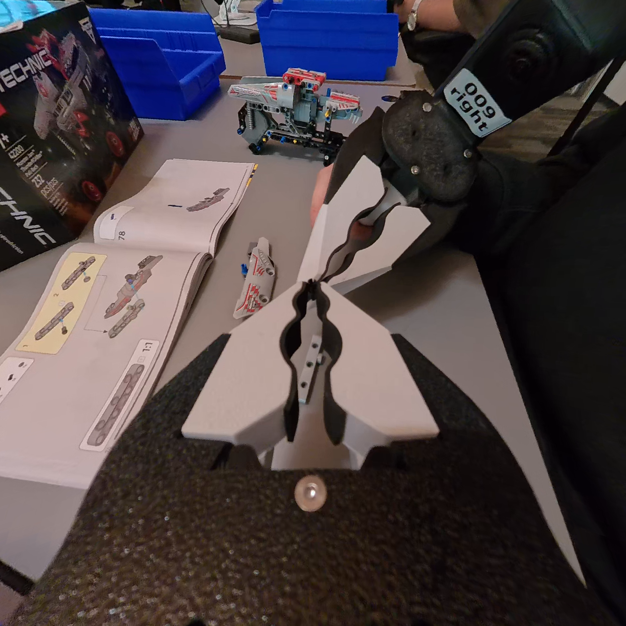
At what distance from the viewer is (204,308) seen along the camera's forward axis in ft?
0.760

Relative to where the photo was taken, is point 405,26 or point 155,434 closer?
point 155,434

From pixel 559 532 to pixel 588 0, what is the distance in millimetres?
239

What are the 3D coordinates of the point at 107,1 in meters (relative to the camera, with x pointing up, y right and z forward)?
(2.481, -1.639, 2.094)

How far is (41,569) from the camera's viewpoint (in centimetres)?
13.6

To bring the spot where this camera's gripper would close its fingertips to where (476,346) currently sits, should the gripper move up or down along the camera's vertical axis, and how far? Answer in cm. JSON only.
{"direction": "down", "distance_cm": 4.2}

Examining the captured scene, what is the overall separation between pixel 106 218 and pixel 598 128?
19.12 inches

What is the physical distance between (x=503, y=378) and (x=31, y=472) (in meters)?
0.318

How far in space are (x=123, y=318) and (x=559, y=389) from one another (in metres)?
0.335

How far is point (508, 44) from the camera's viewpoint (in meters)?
0.116

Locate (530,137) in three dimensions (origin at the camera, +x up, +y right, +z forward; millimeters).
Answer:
(1339, 1665, 2006)

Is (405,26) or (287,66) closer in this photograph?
(287,66)

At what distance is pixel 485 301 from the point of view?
0.778 feet

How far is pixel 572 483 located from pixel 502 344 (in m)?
0.096

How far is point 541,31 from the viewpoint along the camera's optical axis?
0.104 meters

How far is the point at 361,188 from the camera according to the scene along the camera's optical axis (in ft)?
0.538

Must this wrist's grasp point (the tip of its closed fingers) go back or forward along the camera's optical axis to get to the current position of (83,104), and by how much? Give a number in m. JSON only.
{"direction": "forward", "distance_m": 0.148}

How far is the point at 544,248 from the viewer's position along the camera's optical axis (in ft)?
0.722

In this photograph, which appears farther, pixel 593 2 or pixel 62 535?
pixel 62 535

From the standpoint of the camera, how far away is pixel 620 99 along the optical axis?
2.100m

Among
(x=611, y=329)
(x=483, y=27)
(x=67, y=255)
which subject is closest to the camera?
(x=611, y=329)

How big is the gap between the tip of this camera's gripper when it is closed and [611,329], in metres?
0.190

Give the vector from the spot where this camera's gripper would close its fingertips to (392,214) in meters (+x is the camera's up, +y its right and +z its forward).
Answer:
(0.050, 0.052, 0.018)

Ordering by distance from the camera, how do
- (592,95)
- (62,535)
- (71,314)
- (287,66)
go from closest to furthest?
(62,535)
(71,314)
(287,66)
(592,95)

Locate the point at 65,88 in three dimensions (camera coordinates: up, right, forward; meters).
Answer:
(0.236, -0.260, 0.276)

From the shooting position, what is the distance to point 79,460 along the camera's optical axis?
0.162 metres
